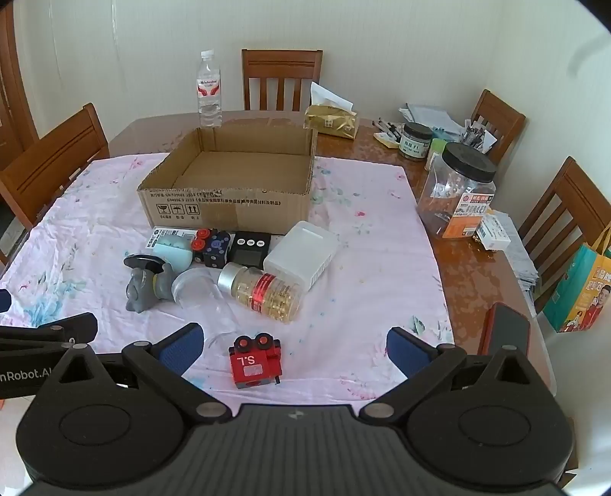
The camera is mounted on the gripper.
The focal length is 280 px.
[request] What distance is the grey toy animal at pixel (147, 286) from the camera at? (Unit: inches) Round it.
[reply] 12 inches
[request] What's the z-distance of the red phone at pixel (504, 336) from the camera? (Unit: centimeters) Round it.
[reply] 29 centimeters
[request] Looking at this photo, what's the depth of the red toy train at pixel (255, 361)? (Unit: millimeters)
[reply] 259 millimeters
